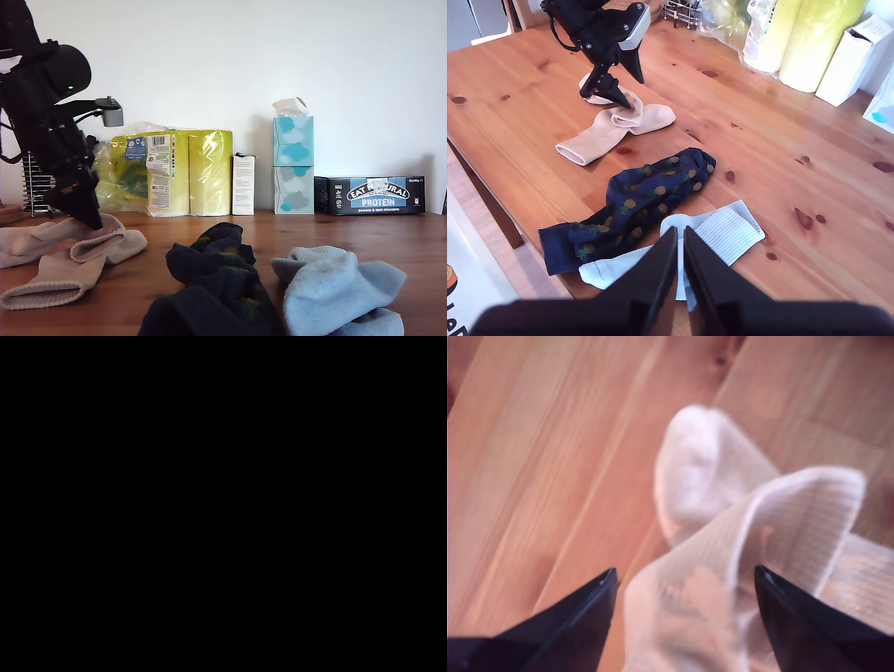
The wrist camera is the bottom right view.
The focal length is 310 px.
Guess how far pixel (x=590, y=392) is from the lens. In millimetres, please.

214

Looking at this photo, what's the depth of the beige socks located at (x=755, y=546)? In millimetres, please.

148

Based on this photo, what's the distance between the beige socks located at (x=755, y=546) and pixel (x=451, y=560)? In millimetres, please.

235

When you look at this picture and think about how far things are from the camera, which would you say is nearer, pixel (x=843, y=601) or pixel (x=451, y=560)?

pixel (x=843, y=601)

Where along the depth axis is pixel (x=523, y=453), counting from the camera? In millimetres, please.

230

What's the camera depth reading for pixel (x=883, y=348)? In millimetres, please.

159

